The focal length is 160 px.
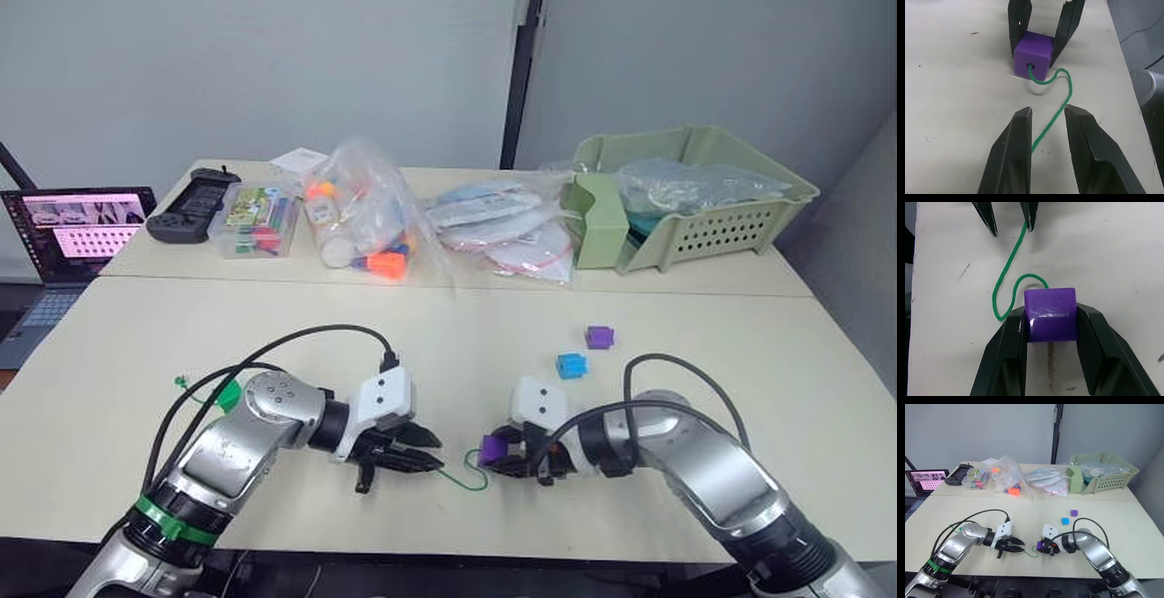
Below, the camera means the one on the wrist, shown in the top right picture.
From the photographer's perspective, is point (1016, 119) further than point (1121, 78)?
No

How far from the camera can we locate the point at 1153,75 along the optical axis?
12.80 inches

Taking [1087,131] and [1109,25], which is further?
[1109,25]

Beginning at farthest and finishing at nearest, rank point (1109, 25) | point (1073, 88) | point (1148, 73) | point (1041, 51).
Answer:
1. point (1148, 73)
2. point (1109, 25)
3. point (1073, 88)
4. point (1041, 51)

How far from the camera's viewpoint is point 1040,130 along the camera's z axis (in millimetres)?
134

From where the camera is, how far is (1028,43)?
140 mm

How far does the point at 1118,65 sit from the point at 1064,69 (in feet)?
0.22

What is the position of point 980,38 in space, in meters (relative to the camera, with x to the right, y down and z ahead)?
(-0.063, -0.068, 0.185)

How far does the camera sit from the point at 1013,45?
144 mm

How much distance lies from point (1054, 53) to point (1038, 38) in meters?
0.02

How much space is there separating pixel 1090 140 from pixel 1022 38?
0.11m

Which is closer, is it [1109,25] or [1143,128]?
[1143,128]

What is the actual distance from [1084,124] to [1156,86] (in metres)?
0.33

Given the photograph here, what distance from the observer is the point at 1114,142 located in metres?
0.06

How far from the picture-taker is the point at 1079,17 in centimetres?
12.8

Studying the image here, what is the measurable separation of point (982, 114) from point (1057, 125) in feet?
0.21

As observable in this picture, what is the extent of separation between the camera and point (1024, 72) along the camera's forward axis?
0.503ft

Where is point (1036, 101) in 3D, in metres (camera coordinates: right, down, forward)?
(0.002, 0.004, 0.149)

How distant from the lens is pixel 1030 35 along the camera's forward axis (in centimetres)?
14.7

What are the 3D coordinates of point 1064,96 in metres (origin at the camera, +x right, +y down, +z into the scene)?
(0.028, 0.000, 0.154)

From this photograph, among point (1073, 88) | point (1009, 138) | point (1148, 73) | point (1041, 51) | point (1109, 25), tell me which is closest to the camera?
point (1009, 138)

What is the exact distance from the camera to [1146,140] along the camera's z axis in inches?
5.33

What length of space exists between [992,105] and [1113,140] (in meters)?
0.11
